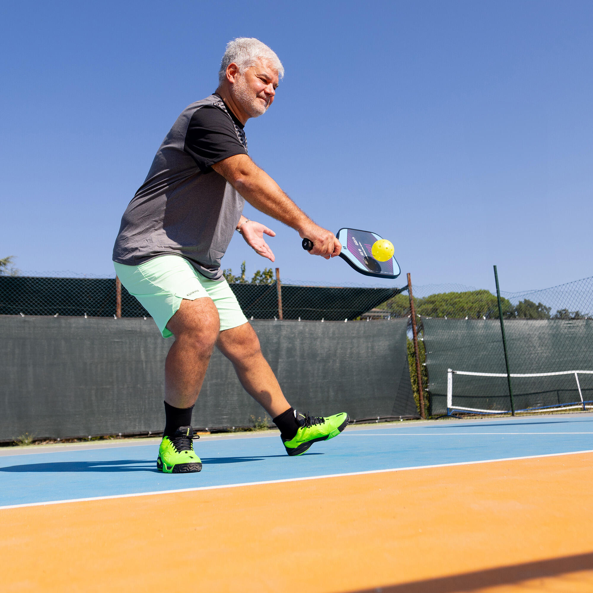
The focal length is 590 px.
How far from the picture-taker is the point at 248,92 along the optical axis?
8.82 ft

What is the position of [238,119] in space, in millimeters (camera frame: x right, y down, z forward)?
(-271, -829, 2756)

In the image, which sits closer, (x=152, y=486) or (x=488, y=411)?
(x=152, y=486)

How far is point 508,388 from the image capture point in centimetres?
862

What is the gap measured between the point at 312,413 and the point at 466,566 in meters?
6.95

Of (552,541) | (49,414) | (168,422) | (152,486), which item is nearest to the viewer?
(552,541)

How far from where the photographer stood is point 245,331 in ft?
9.43

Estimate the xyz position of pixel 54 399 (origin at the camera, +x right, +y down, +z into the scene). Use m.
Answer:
(-2.62, 1.11, 6.37)

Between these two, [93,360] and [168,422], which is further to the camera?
[93,360]

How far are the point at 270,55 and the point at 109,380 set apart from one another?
4.85 metres

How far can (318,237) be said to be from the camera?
2430mm

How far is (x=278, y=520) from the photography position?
123 cm

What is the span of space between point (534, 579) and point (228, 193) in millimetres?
2200

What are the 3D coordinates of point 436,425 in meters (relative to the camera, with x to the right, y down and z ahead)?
(1.53, 1.41, 6.42)

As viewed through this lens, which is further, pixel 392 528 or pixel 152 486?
pixel 152 486

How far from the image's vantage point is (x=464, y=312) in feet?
29.5

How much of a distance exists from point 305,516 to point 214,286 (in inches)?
69.9

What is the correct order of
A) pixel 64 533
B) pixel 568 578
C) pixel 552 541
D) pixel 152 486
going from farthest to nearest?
pixel 152 486, pixel 64 533, pixel 552 541, pixel 568 578

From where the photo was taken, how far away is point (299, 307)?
8.20 metres

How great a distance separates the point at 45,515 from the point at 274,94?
2.05 meters

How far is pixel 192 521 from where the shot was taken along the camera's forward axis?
1.27 metres

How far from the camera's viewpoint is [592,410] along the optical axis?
9359 millimetres

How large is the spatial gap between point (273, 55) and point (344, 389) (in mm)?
5628
